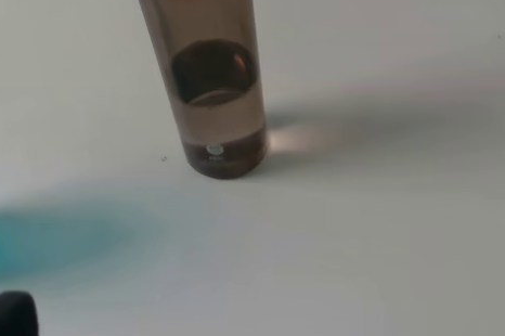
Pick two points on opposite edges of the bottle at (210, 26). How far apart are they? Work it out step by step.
Actual size ≈ 5.1 cm
Opposite edges: (150, 33), (253, 22)
Size in the image = √((253 − 150)² + (33 − 22)²) = 104 px
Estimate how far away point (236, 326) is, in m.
0.34
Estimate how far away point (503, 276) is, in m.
0.35
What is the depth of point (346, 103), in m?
0.44
